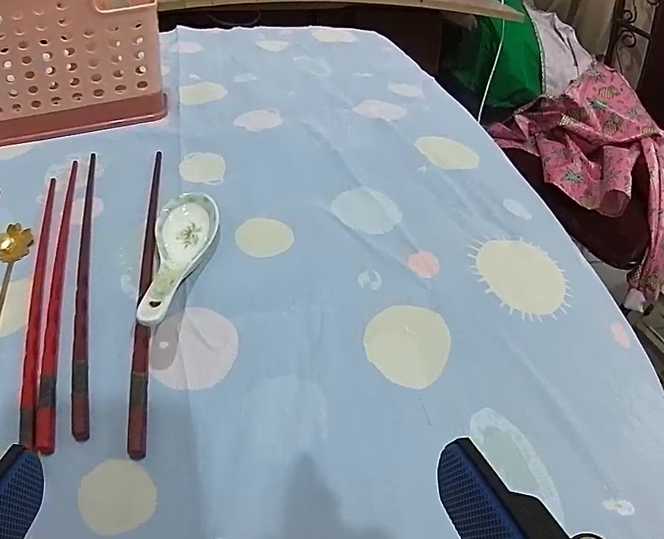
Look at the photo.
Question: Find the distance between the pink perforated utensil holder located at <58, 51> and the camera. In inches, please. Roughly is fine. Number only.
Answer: 13

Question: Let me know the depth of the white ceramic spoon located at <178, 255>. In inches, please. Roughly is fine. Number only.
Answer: 10

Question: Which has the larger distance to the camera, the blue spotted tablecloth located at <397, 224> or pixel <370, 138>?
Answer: pixel <370, 138>

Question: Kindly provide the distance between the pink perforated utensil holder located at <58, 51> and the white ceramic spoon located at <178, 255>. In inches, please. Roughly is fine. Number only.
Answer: 9

